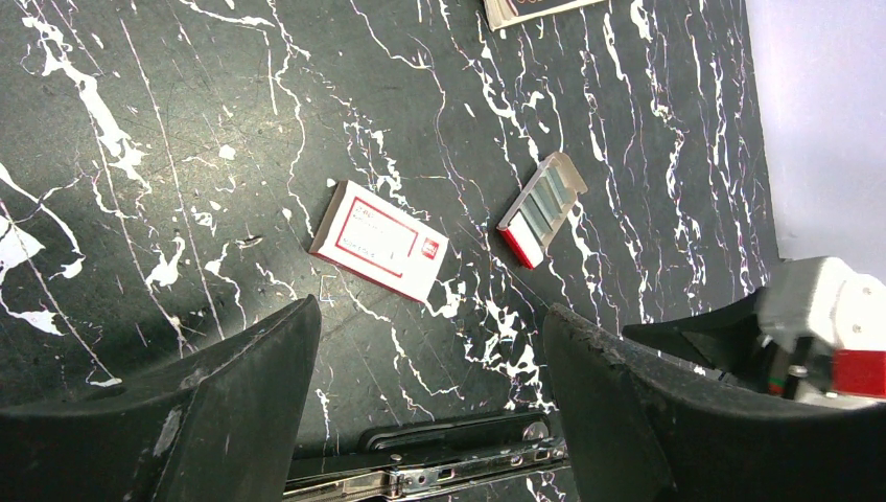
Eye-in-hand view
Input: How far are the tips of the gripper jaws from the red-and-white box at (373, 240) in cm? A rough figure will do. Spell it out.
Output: Nine centimetres
